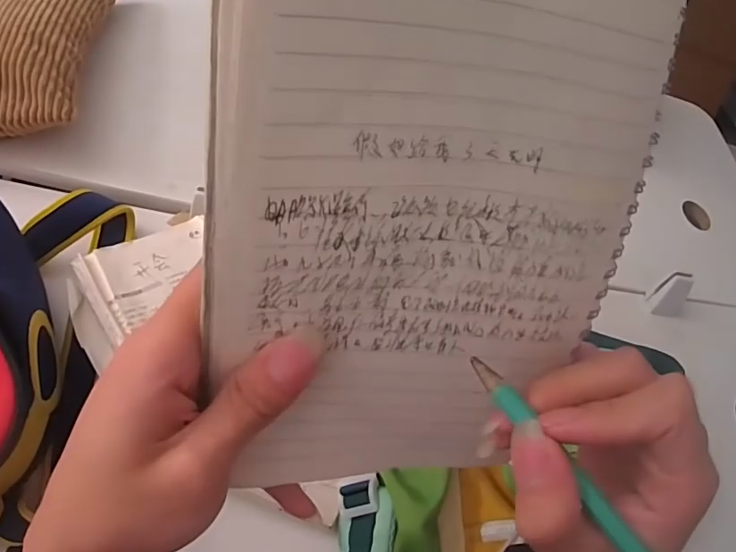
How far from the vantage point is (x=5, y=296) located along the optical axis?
1.129 feet

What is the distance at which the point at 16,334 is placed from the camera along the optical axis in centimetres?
32.8

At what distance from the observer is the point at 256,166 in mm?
133

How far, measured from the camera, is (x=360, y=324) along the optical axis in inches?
7.20

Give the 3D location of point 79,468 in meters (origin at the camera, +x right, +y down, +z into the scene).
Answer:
(-0.090, 0.067, 0.154)

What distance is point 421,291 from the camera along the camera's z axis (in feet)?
0.586

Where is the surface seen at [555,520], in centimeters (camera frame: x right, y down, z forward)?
(6.2, 7.7, 15.4)

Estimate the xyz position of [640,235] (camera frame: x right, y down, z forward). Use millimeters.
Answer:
(370, -40, 670)

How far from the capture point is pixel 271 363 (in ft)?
0.575

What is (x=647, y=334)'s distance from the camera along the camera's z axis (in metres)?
0.562

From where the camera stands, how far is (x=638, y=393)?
0.155m

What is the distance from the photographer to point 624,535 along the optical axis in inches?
6.16
